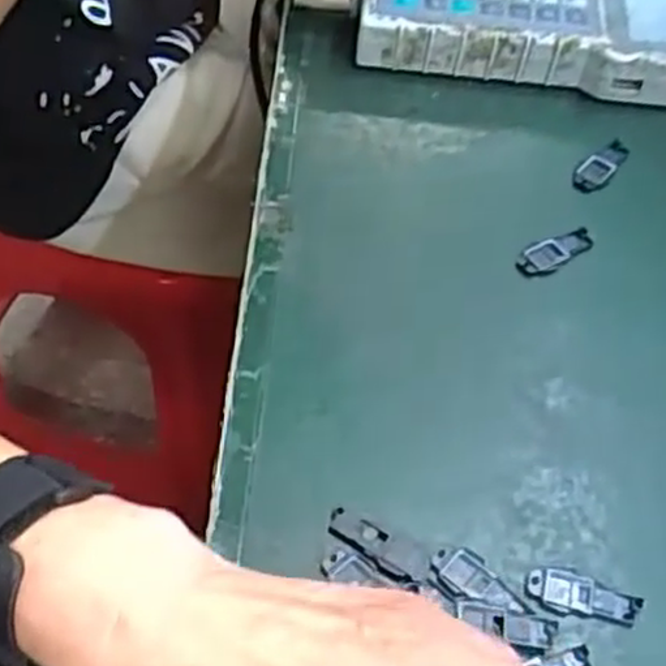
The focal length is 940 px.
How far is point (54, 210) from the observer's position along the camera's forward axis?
743mm

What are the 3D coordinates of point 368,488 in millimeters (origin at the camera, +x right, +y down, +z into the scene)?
(13, 59, 358)

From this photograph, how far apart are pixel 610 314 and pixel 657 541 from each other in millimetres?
110

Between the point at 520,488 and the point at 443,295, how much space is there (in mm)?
97

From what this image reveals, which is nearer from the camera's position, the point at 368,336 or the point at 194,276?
the point at 368,336

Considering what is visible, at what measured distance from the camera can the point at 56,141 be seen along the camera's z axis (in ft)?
2.225

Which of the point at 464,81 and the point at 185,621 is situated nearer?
the point at 185,621

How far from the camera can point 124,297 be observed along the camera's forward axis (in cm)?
84.3

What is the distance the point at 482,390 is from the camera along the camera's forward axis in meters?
0.393

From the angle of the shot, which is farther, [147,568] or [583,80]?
[583,80]

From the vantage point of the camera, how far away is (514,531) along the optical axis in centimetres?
35.3

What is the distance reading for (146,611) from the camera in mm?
248

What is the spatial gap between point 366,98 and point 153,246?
1.015ft

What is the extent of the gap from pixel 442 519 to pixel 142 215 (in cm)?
44.8

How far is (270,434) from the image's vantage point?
14.58 inches

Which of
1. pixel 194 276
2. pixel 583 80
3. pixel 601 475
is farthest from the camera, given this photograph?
pixel 194 276

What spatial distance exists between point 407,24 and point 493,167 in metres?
0.090

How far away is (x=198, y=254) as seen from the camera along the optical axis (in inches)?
30.15

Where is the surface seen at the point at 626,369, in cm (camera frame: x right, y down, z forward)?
(12.3, 1.6, 40.6)

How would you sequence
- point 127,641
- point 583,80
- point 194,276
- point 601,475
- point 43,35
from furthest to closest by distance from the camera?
1. point 194,276
2. point 43,35
3. point 583,80
4. point 601,475
5. point 127,641

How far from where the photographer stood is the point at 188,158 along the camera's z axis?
697 mm

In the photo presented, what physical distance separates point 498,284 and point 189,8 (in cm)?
40.5

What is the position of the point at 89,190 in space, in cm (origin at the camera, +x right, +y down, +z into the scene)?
(-18.7, -10.9, 72.0)
